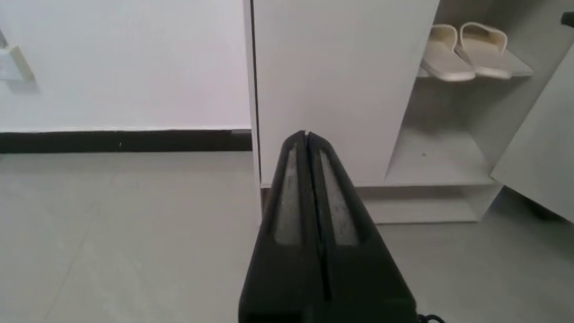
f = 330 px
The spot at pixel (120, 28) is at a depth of 60.8 cm.
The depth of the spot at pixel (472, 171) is 59.8 cm.
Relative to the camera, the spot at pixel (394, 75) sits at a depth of 43.6 cm.
